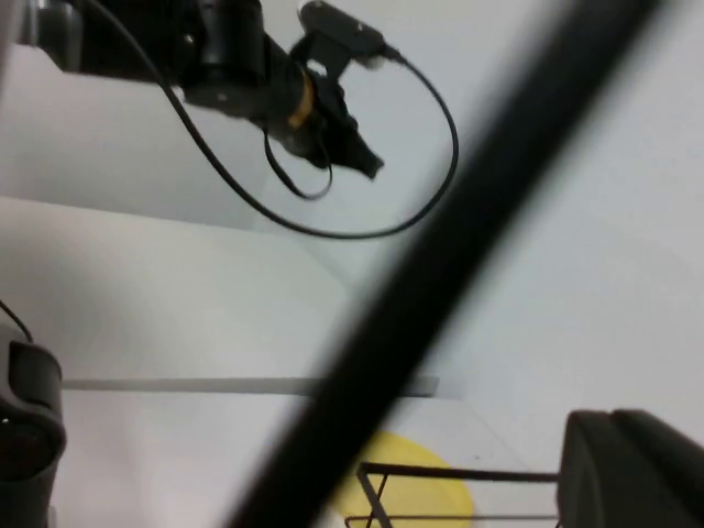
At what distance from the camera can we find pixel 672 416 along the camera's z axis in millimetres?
680

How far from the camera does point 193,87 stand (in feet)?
1.414

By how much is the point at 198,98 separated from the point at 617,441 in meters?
0.393

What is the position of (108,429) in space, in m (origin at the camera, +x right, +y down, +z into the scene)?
(-0.223, 0.151, 0.636)

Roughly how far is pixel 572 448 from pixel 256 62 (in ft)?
1.235

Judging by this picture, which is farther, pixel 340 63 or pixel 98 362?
pixel 98 362

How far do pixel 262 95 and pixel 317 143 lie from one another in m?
0.085

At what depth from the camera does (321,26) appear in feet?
1.694

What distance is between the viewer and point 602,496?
0.091 m

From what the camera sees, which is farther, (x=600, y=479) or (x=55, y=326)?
(x=55, y=326)

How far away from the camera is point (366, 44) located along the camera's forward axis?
526mm

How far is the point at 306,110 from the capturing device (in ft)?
1.648

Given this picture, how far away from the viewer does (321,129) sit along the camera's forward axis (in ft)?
1.714

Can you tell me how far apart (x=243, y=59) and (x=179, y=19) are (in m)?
0.044

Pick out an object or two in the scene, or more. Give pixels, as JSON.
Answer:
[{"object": "plate", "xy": [414, 480]}]

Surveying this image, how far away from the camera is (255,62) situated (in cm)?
43.4

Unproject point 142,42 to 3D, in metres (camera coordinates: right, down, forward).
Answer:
(-0.122, -0.140, 0.408)

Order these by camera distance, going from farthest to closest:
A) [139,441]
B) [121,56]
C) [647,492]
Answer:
[139,441] → [121,56] → [647,492]
